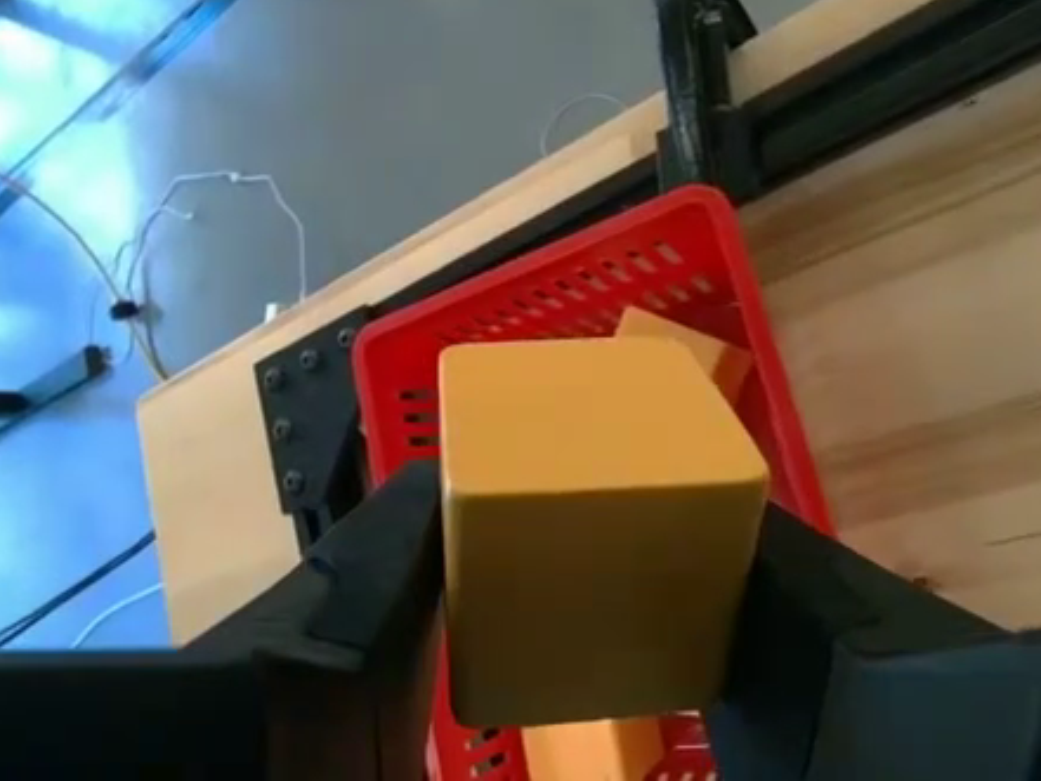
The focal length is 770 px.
the orange block length (inches): 1.7
width across the orange block (inches): 1.2
